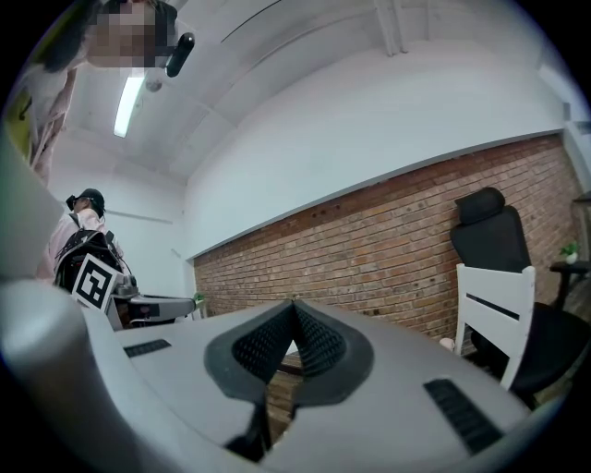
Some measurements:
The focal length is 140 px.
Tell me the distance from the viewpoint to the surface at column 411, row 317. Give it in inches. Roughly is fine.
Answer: 25 in
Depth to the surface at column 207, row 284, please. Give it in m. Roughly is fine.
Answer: 1.80 m
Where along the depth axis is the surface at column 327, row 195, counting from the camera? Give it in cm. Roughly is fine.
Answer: 88 cm
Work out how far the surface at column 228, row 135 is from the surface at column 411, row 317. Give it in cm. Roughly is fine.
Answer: 288 cm
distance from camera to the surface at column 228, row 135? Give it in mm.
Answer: 1736 mm
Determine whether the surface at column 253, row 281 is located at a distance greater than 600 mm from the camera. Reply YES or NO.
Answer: YES
